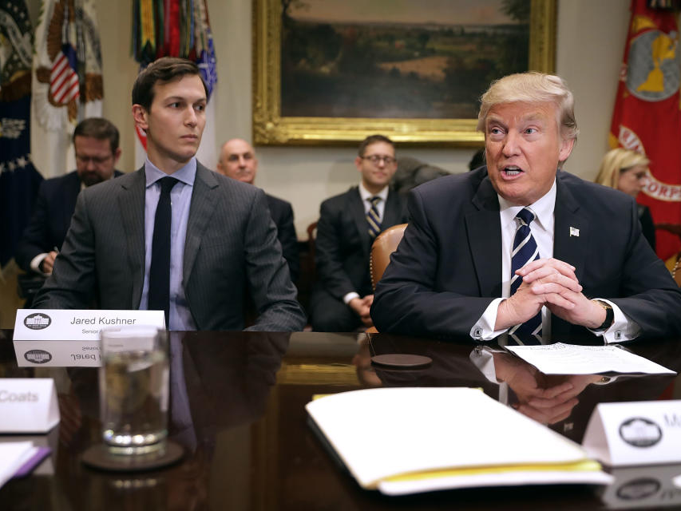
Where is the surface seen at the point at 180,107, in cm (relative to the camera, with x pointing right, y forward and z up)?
(-56, 243, 52)

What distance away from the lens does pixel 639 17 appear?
5.24 m

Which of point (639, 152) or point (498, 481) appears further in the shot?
point (639, 152)

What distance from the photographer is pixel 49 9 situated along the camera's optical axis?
15.8 feet

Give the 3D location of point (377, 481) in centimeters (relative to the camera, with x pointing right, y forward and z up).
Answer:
(4, 70, -23)

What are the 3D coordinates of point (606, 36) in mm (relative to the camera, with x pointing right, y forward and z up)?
(2151, 5509, 1773)

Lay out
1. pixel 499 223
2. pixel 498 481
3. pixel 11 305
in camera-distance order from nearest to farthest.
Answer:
pixel 498 481 < pixel 499 223 < pixel 11 305

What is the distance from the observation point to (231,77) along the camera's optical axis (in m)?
5.36

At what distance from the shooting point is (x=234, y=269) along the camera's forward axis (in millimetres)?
2371

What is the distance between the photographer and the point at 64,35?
4825 millimetres

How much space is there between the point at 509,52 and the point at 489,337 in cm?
433

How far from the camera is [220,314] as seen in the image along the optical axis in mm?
2342

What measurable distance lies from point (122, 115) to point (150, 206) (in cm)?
325

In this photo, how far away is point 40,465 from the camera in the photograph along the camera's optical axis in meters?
0.81

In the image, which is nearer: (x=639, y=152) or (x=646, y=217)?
(x=646, y=217)

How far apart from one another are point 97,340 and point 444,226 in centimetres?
102

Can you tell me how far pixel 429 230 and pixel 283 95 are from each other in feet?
11.8

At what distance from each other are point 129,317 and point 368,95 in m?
4.19

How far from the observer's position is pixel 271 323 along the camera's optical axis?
7.06ft

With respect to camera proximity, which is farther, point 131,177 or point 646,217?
point 646,217

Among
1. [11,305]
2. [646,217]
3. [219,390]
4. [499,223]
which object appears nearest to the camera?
[219,390]

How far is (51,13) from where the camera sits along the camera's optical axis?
4.81 metres

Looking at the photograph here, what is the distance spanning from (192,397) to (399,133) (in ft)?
14.8
